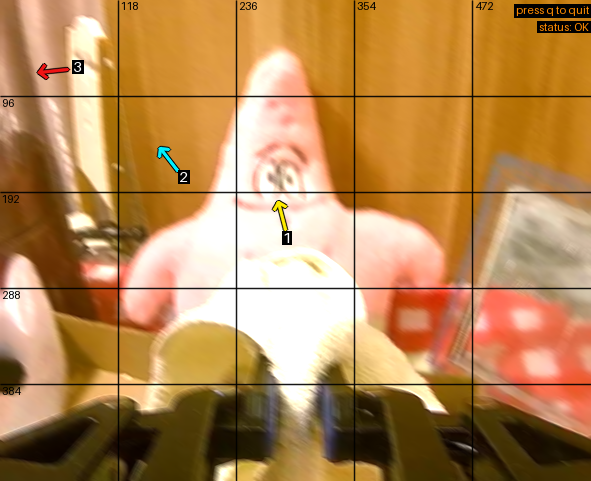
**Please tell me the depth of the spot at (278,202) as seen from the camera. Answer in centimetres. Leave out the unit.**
33.9

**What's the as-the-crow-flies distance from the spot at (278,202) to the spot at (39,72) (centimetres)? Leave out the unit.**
131.3

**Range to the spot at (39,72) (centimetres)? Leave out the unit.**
129.2

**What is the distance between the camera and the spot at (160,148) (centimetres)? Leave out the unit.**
43.6

